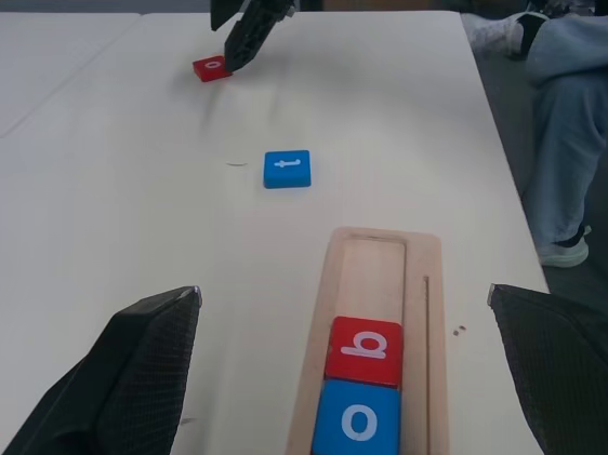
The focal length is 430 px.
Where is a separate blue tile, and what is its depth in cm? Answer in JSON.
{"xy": [358, 420], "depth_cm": 16.3}
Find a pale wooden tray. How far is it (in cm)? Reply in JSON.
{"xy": [382, 275], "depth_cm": 22.2}
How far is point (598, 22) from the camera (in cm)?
83.8
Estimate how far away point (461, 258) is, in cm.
23.2
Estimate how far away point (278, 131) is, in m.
0.33
